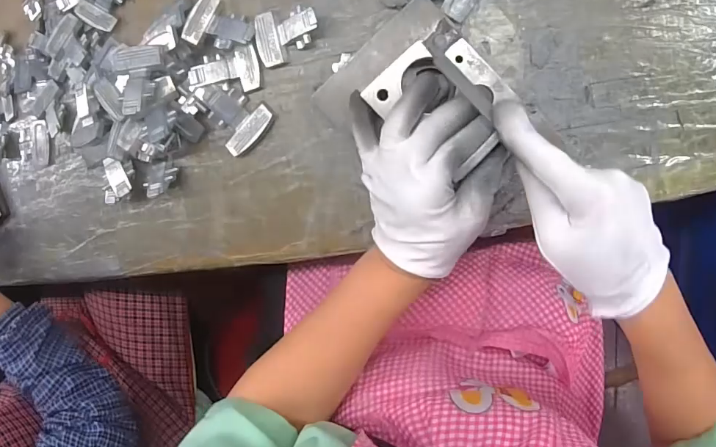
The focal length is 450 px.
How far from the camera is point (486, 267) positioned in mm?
443

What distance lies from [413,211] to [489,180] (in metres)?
0.056

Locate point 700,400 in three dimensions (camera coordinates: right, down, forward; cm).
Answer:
(26.0, 14.7, 25.5)

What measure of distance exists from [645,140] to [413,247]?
0.224 m

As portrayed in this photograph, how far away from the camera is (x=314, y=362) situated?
1.095 ft

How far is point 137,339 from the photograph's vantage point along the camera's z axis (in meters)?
0.606

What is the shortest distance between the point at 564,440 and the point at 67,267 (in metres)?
0.505

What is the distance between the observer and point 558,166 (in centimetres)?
24.8

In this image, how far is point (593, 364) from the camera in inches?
16.03

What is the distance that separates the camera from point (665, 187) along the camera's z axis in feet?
1.078

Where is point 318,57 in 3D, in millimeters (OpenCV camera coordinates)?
(-34, -136, 355)

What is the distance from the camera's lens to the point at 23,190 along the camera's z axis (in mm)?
427

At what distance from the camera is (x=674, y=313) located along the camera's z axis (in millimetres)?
244

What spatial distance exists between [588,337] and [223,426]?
0.344 m

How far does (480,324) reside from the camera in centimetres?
41.6

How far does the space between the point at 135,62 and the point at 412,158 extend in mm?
250

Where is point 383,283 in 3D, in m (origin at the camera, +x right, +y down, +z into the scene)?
(0.018, 0.044, 0.326)
